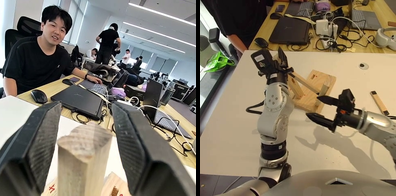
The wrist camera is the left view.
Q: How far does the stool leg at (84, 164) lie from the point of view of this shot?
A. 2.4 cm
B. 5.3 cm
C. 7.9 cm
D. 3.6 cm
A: C.
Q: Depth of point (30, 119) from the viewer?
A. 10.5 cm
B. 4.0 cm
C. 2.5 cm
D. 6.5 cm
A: D.
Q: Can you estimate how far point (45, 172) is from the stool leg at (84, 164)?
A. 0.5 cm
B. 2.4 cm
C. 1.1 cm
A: B.
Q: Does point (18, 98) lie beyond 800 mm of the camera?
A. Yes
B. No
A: B.
